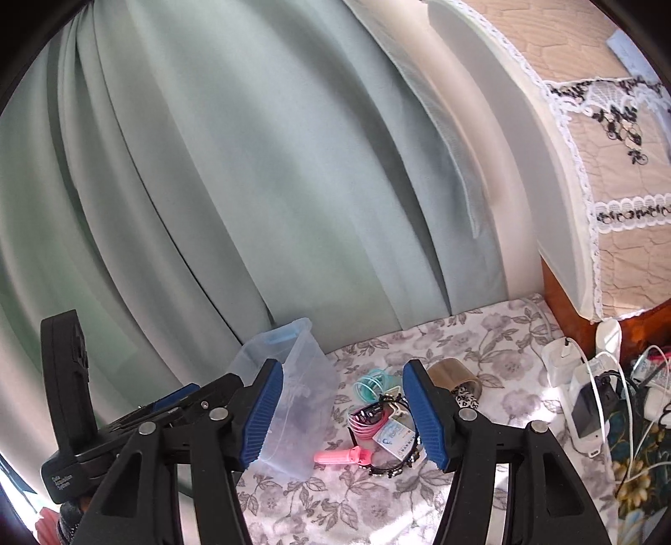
1. Distance of the spot at pixel 270,458 relative to the spot at pixel 462,285 in inches? Leave out the unit.
17.7
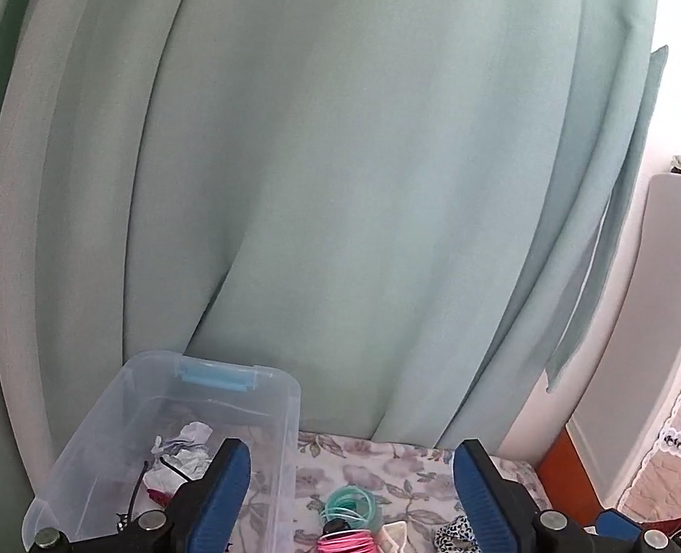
2. Distance of the spot at pixel 511,318 relative to the spot at pixel 127,487 in inches? Leave out the unit.
21.7
